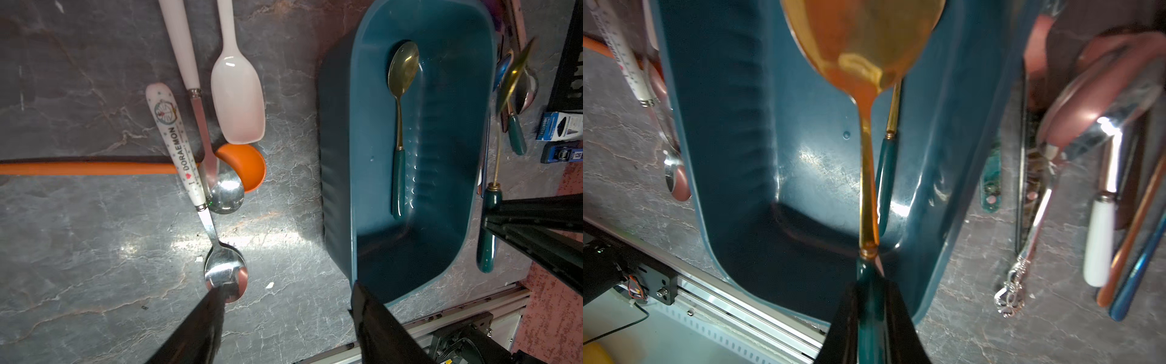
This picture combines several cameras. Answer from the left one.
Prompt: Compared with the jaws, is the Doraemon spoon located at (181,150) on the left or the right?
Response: Left.

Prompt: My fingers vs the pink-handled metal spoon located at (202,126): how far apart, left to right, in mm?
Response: Left 65mm.

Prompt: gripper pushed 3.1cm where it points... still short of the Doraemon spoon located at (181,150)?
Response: Yes.

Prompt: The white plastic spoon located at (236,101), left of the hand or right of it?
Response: Left.

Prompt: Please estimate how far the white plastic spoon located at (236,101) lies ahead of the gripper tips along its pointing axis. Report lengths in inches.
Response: 4in.

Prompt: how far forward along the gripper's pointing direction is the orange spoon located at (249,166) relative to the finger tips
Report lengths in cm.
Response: 9cm.

